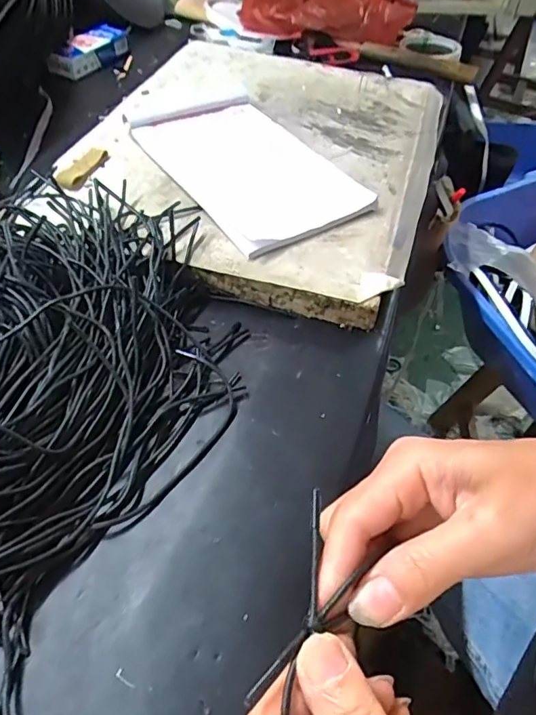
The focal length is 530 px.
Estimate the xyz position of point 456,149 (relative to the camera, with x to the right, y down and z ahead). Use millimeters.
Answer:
(254, -280, 696)

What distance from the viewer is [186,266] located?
386 mm

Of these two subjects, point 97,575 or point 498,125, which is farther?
point 498,125

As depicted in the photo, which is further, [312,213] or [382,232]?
[312,213]

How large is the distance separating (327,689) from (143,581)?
0.126 m

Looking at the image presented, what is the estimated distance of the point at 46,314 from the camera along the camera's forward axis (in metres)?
0.327

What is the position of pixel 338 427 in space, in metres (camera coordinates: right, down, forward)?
(0.045, 0.044, 0.333)

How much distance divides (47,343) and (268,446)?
0.473 feet

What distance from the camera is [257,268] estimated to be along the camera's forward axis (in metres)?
0.383

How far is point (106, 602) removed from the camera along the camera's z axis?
0.261 m

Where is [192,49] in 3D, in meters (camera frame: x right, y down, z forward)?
(-0.091, -0.372, 0.638)

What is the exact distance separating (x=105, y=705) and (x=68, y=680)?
2.1 cm

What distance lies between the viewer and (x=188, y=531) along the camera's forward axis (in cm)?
28.3

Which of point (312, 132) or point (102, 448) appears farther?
point (312, 132)

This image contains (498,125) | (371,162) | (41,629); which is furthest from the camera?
(498,125)

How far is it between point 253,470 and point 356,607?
124 mm

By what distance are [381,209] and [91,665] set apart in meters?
0.374

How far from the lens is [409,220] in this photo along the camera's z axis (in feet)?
1.475

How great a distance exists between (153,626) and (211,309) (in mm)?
213

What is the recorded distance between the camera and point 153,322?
343 millimetres

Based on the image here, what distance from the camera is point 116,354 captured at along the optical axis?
1.061 ft

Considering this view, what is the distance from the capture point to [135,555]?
277 mm

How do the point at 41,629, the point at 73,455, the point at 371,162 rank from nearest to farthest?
the point at 41,629
the point at 73,455
the point at 371,162
